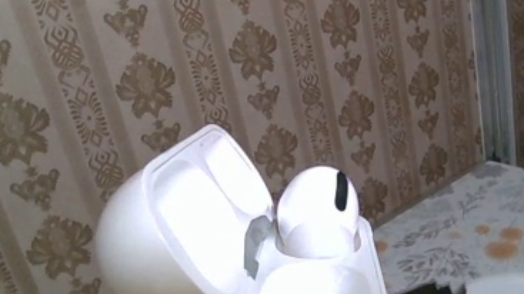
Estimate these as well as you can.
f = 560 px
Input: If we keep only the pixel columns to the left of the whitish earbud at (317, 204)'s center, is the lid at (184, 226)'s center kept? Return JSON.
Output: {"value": "yes"}
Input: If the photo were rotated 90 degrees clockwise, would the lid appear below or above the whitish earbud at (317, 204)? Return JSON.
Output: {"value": "above"}
